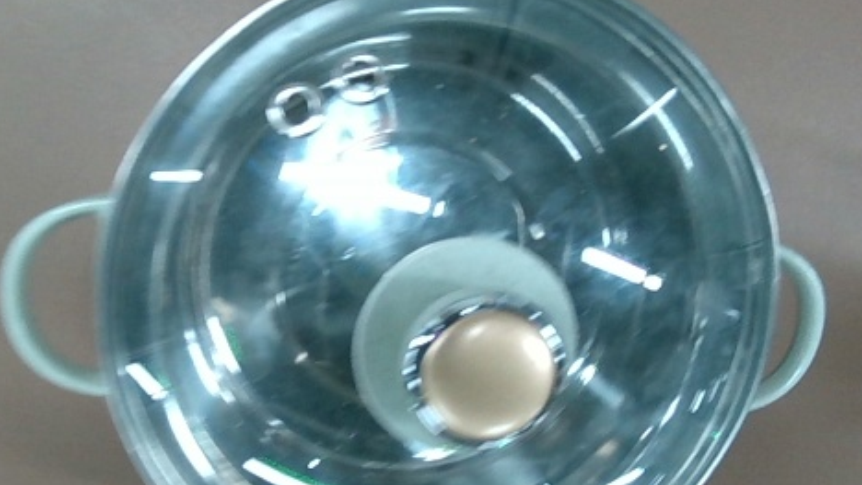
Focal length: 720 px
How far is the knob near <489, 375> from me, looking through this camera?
197 mm
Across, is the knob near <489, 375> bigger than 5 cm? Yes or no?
no
